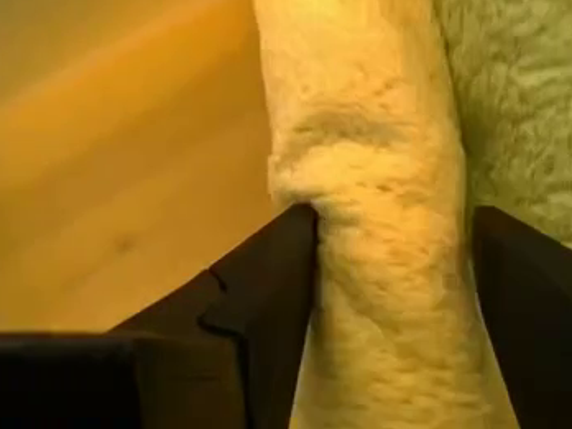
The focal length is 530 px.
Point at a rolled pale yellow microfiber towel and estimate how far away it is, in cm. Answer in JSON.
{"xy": [359, 152], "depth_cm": 10.2}
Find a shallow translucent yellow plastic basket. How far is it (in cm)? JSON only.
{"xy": [71, 120], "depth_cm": 18.5}
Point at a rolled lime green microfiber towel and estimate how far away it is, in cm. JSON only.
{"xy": [546, 86], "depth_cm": 10.5}
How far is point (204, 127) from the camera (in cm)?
17.2
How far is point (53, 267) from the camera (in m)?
0.183
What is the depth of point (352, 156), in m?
0.102
